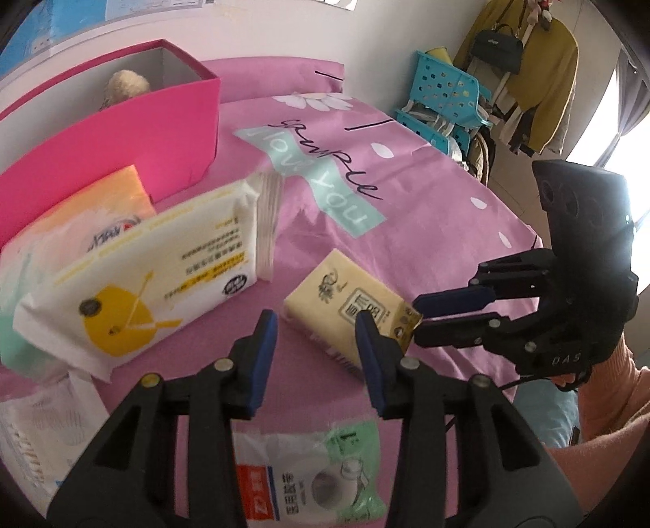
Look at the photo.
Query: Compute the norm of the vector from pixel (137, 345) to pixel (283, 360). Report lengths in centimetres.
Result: Around 8.0 centimetres, point to point.
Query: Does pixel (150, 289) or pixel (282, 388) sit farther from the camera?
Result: Pixel (282, 388), by depth.
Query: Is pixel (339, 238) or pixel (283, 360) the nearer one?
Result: Pixel (283, 360).
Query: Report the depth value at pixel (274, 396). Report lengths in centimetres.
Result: The camera is 11.2 centimetres from pixel (274, 396).
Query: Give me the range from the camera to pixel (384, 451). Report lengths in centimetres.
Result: I'd say 10.6 centimetres.
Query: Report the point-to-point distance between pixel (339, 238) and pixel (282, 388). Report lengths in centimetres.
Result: Around 11.2 centimetres.
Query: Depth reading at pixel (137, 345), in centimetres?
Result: It's about 9.9 centimetres away.
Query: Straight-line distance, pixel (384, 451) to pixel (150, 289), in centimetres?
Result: The distance is about 14.5 centimetres.
